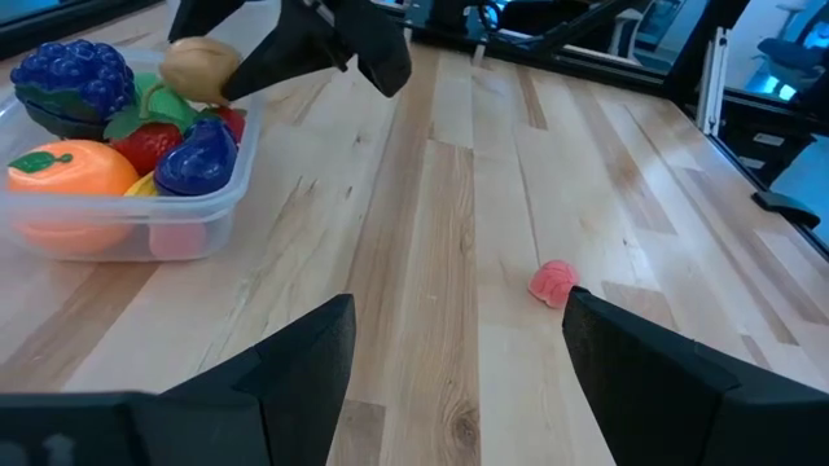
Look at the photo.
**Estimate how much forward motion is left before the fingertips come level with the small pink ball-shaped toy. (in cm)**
Still 13 cm.

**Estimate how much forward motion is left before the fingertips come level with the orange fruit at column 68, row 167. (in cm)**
Still 10 cm.

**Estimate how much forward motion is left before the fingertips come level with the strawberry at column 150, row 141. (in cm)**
Still 12 cm.

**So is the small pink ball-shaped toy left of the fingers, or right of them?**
I'd say right.

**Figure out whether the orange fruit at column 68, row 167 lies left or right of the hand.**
The orange fruit at column 68, row 167? left.

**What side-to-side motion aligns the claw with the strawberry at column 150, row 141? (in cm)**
For the strawberry at column 150, row 141: 15 cm to the left.

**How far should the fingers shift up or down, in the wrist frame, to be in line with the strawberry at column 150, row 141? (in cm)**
Around 3 cm up, I think.

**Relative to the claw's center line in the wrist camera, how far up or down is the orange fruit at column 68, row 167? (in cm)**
Approximately 2 cm up.

